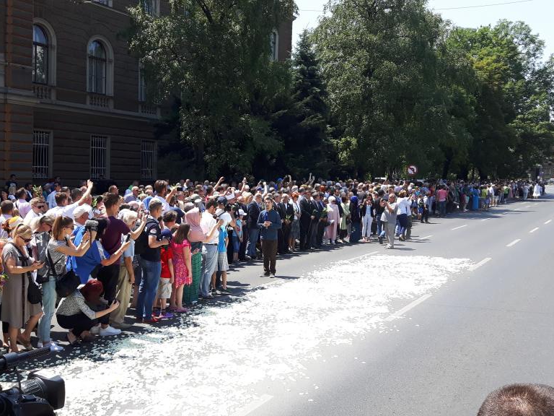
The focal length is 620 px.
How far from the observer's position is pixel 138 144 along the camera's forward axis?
33.5m

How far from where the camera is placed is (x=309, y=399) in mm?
6121

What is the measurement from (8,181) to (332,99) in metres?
20.7

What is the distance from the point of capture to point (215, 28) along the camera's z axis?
25.4m

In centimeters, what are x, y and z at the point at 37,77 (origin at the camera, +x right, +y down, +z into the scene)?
(-1088, -593, 2800)

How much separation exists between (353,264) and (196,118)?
43.7 ft

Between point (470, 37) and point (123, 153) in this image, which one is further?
point (470, 37)

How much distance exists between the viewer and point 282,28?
46184 millimetres

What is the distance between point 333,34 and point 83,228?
32.4 metres

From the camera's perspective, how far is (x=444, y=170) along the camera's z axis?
54702mm

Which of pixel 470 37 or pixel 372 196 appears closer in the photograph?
pixel 372 196

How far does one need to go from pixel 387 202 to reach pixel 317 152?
13.6 metres

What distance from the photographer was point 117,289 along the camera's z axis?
8855mm

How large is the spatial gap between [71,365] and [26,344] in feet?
3.56

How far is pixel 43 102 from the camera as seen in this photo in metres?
27.6

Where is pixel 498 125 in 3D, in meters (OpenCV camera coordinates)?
(19.15, -7.16, 55.03)

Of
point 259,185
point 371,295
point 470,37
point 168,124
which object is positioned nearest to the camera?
point 371,295

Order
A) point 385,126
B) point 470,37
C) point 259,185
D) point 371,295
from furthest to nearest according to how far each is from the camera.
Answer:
point 470,37 > point 385,126 > point 259,185 > point 371,295

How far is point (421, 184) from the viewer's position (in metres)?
38.4

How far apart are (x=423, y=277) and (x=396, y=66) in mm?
24450

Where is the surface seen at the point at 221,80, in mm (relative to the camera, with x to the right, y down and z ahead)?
(-2284, -5200, 25426)

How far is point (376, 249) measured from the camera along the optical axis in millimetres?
19006

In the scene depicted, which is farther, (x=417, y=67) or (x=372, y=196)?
(x=417, y=67)
